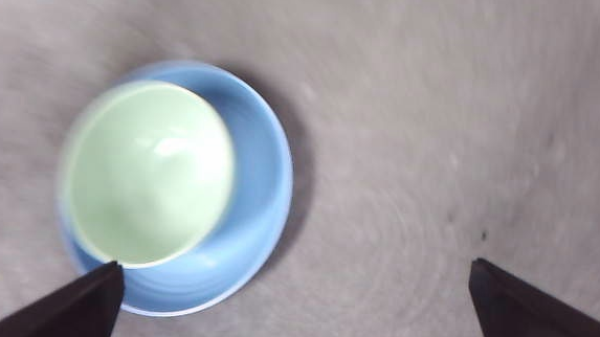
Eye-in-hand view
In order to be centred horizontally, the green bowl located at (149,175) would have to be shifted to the right.
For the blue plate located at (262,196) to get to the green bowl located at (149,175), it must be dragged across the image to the left.
